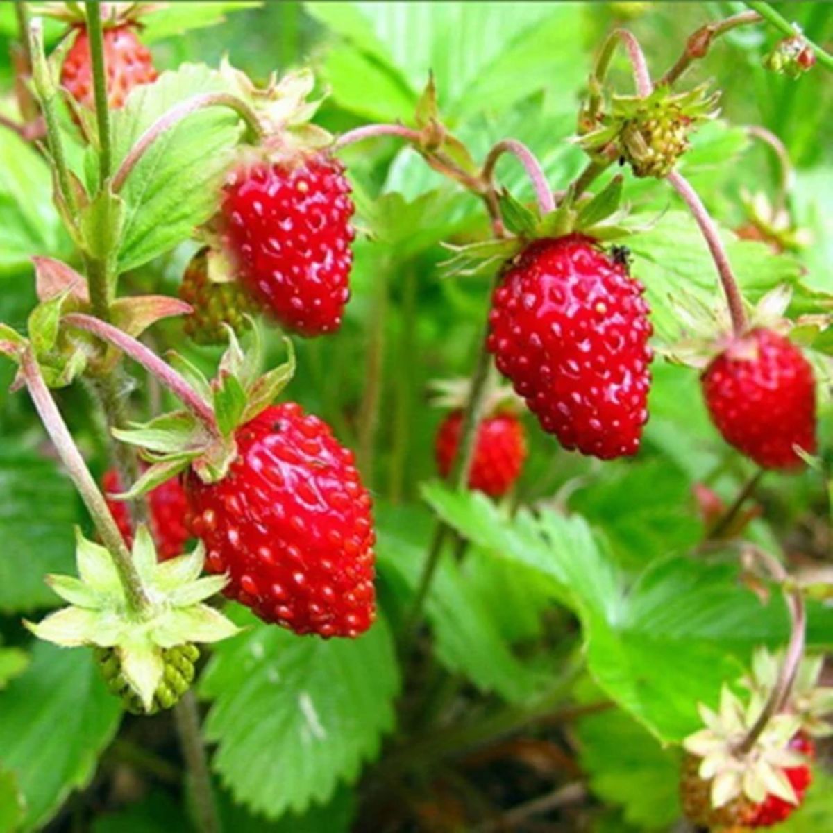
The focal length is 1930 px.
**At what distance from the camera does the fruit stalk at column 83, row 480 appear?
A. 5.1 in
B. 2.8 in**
A. 5.1 in

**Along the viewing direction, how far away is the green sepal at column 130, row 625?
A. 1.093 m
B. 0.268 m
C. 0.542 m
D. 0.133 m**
D. 0.133 m

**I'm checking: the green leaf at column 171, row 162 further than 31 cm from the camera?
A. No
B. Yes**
A. No

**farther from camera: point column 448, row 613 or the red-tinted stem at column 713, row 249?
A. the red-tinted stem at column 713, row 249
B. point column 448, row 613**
B. point column 448, row 613

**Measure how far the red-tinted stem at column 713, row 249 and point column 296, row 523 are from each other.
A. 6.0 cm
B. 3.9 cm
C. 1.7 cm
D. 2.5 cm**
B. 3.9 cm

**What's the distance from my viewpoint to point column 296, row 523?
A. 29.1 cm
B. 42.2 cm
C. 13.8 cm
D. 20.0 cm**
C. 13.8 cm

